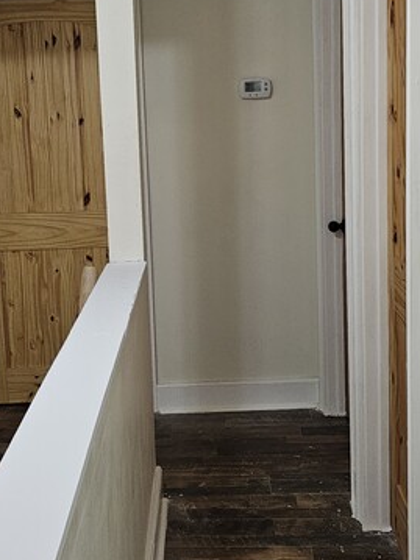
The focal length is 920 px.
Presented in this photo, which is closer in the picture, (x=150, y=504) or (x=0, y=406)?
(x=150, y=504)

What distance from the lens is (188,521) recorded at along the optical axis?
10.9 ft

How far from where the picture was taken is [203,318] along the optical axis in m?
4.32

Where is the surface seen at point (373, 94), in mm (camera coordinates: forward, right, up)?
(2942, 522, 594)

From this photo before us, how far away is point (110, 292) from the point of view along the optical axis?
268 cm

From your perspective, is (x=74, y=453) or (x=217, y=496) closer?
(x=74, y=453)

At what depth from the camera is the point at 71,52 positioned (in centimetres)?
431

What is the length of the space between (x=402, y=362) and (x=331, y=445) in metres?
1.00

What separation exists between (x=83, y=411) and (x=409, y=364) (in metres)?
0.93

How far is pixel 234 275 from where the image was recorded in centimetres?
428

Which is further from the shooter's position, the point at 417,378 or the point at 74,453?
the point at 417,378

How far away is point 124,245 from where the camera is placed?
310cm

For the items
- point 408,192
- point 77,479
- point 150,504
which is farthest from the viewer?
point 150,504

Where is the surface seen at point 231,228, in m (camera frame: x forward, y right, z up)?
(4.23, 0.10, 0.24)

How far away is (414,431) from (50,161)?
103 inches

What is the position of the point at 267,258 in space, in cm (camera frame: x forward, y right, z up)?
(426, 26, 10)

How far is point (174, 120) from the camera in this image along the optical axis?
412 cm

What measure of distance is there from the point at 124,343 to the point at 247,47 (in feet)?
7.01

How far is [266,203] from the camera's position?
4.20 metres

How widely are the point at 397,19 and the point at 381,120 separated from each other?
0.33 metres

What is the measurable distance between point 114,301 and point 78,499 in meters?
1.12

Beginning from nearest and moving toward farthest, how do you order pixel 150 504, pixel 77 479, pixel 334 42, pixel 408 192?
1. pixel 77 479
2. pixel 408 192
3. pixel 150 504
4. pixel 334 42

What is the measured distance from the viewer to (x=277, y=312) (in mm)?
4312
